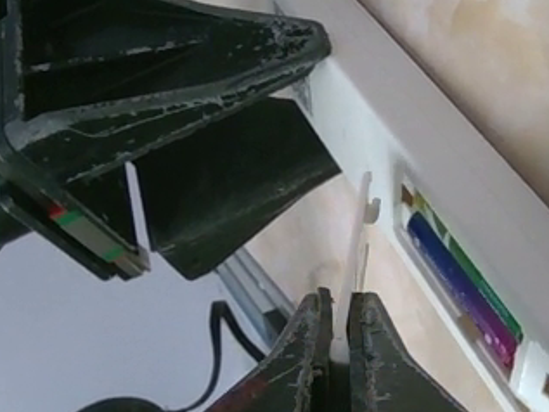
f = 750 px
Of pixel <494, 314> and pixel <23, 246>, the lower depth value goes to pixel <494, 314>.
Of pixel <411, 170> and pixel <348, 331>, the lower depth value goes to pixel <348, 331>.
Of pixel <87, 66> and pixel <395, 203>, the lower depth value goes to pixel <395, 203>.
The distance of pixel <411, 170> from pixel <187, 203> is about 4 inches.
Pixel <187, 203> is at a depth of 9 inches.
